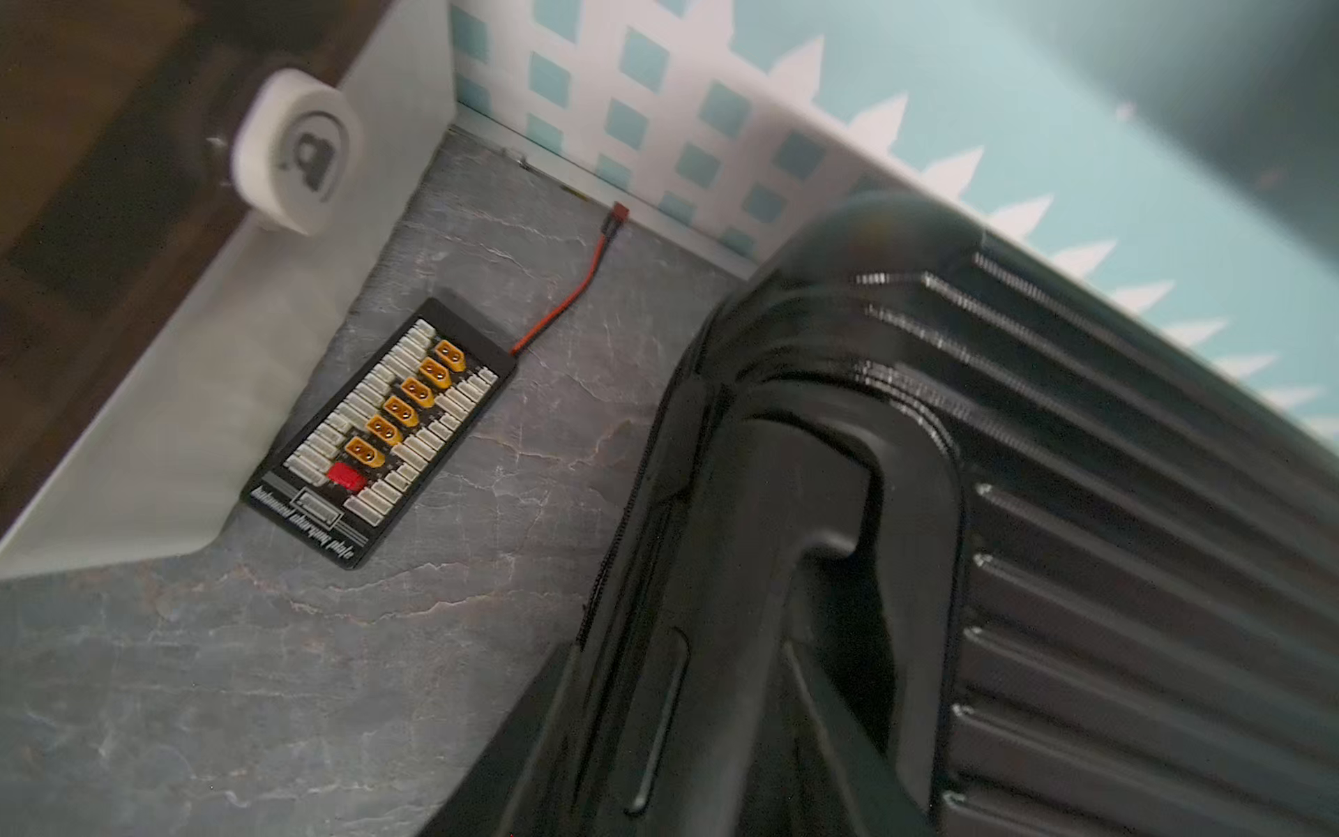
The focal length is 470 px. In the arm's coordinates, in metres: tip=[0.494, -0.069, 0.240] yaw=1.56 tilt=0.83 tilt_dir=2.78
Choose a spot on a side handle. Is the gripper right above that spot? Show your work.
Side handle: at (835, 521)
Going straight down, the gripper lands at: (550, 598)
Offset right in the image ~ 0.053 m
Offset up in the image ~ 0.031 m
Image right, in the arm's axes = (cos(yaw), sin(yaw)) = (cos(1.56), sin(1.56)) = (0.011, 1.000)
Image up, in the arm's axes = (-sin(yaw), cos(yaw)) = (-1.000, 0.011)
Move = offset right * image right + offset up * image up = 0.053 * (0.011, 1.000) + 0.031 * (-1.000, 0.011) = (-0.030, 0.053) m
New position = tip + move = (0.494, -0.069) + (-0.030, 0.053) = (0.464, -0.016) m
Length of the move = sqrt((-0.030)**2 + 0.053**2) = 0.061 m
Lined up (within 0.02 m)? 0.061 >= 0.02, so no
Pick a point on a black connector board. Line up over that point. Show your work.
Black connector board: at (385, 427)
Going straight down, the gripper lands at: (550, 598)
Offset right in the image ~ -0.099 m
Offset up in the image ~ 0.089 m
Image right, in the arm's axes = (cos(yaw), sin(yaw)) = (cos(1.56), sin(1.56)) = (0.011, 1.000)
Image up, in the arm's axes = (-sin(yaw), cos(yaw)) = (-1.000, 0.011)
Move = offset right * image right + offset up * image up = -0.099 * (0.011, 1.000) + 0.089 * (-1.000, 0.011) = (-0.090, -0.098) m
New position = tip + move = (0.494, -0.069) + (-0.090, -0.098) = (0.404, -0.167) m
Length of the move = sqrt((-0.090)**2 + (-0.098)**2) = 0.133 m
Lined up before the move (within 0.02 m)? 0.133 >= 0.02, so no
